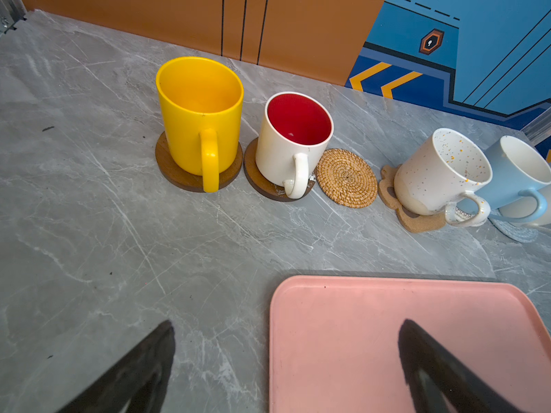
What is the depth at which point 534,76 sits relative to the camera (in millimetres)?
513

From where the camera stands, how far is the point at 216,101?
276mm

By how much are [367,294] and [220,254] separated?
0.18 m

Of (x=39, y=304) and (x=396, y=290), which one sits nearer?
(x=39, y=304)

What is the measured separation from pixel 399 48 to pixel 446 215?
1.166ft

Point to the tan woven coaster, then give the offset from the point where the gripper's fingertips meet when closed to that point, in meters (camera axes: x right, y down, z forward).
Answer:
(346, 177), offset (0.108, -0.092, 0.266)

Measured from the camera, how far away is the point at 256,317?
0.24 metres

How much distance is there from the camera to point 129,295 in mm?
230

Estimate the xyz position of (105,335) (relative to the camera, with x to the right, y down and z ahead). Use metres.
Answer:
(-0.147, 0.105, 0.212)

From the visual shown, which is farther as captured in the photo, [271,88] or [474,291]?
[271,88]

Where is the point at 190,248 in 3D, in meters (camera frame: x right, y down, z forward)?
(-0.093, 0.043, 0.263)

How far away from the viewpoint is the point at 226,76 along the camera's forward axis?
254 mm

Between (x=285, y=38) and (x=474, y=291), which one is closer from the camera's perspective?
(x=474, y=291)

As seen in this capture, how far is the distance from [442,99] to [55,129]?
0.76 metres

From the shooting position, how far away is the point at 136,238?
256mm

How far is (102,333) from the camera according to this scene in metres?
0.21

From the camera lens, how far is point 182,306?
9.24 inches

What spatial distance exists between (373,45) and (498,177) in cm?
32.8
